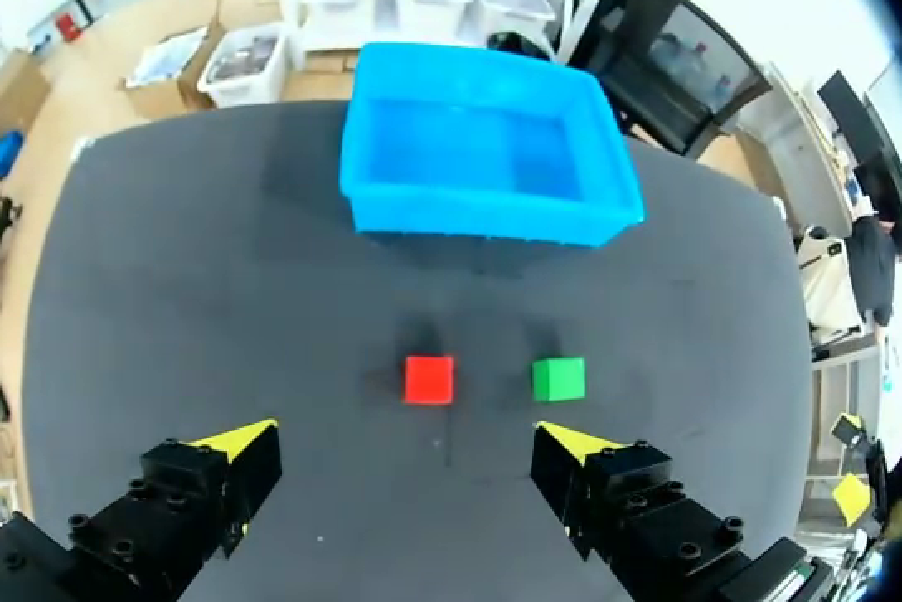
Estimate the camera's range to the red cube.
Approx. 22.4 cm
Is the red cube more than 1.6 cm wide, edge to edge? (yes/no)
Yes
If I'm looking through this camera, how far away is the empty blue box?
Approx. 23.7 cm
